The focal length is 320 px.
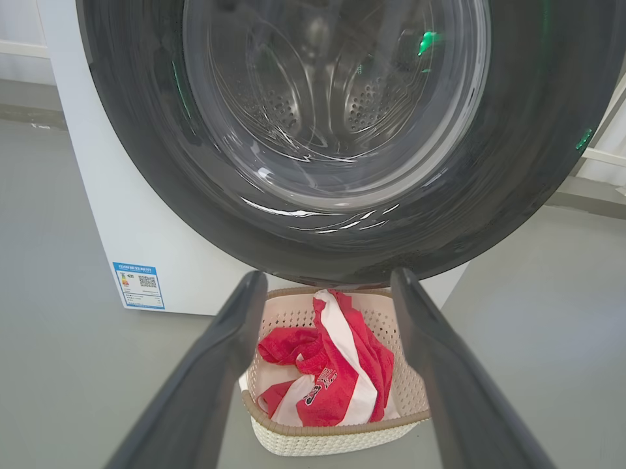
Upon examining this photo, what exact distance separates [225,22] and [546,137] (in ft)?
1.190

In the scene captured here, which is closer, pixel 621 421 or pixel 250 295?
pixel 250 295

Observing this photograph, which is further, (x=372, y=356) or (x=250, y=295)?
(x=372, y=356)

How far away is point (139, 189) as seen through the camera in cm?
45.5

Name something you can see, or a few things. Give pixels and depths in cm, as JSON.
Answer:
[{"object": "cream basket", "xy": [334, 432], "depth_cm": 35.6}, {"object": "washing machine door", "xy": [126, 131], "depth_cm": 37.3}]

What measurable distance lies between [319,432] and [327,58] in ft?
1.482

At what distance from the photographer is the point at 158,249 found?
20.44 inches

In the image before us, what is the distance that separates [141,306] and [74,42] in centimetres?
43.2

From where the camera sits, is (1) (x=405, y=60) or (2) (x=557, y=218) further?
(2) (x=557, y=218)

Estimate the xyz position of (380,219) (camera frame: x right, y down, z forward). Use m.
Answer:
(0.093, -0.020, 0.423)

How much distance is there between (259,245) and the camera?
442mm

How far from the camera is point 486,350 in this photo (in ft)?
2.193

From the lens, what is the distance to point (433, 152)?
40.3 cm

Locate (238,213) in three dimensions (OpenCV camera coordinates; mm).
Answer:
(-96, -27, 428)

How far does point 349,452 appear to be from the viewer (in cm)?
47.0

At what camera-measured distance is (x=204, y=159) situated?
39.8 centimetres

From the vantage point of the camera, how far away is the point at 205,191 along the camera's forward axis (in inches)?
16.20

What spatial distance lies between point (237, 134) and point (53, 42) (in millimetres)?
215
